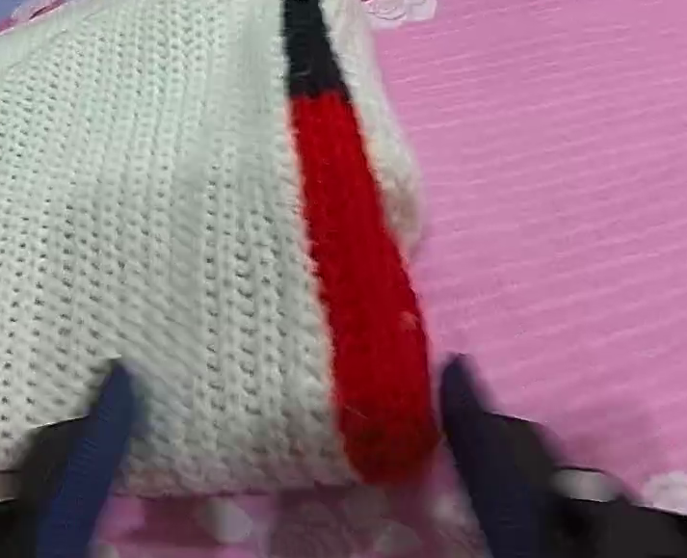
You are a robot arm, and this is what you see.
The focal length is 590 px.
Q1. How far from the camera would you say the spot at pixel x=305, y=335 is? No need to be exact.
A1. approx. 11 centimetres

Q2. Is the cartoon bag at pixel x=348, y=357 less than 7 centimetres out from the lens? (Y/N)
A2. cartoon bag not visible

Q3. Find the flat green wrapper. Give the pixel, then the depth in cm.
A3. no flat green wrapper visible

